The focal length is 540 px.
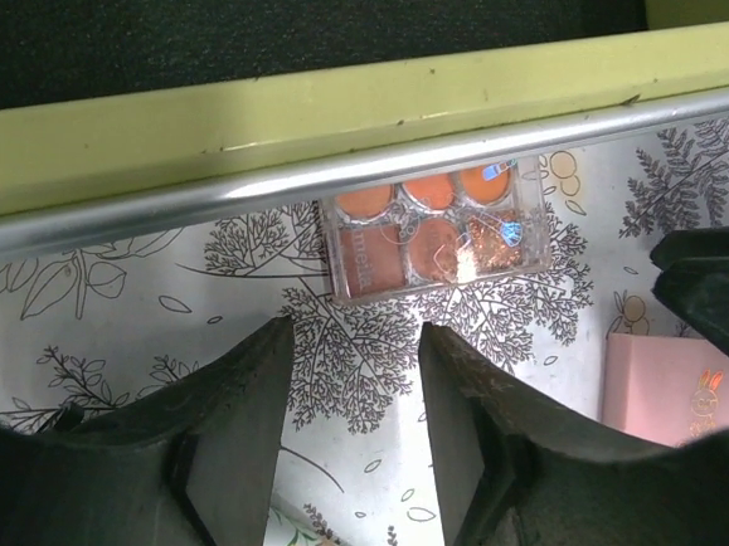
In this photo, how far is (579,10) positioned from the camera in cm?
16.8

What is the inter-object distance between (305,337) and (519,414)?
3.27 inches

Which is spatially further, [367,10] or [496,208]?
[496,208]

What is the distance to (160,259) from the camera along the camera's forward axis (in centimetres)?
14.2

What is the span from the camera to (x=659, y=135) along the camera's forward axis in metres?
0.202

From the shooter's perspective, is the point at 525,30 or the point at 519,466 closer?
the point at 519,466

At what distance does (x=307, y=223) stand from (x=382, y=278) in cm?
2.7

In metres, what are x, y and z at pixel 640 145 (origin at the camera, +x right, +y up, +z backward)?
(0.102, 0.047, -0.199)

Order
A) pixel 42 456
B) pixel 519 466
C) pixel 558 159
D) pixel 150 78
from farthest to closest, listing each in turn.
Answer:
1. pixel 558 159
2. pixel 150 78
3. pixel 519 466
4. pixel 42 456

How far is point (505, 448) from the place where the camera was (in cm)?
6.8

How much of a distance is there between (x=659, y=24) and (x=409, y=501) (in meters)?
0.172

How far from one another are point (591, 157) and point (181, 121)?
6.20 inches

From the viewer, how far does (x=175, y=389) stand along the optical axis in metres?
0.094

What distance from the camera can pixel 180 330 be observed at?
0.144 m

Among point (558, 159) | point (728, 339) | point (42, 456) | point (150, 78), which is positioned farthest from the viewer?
point (558, 159)

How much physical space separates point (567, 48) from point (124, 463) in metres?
0.096

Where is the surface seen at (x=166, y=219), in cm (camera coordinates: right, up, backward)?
(-3.0, 0.8, -8.3)

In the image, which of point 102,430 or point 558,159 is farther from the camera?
point 558,159

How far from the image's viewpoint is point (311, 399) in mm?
157

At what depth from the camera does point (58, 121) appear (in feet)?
0.232

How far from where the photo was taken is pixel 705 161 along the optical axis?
0.210 metres

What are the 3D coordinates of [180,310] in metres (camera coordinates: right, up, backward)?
(-0.049, -0.010, -0.144)

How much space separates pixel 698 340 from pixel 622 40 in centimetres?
13.5
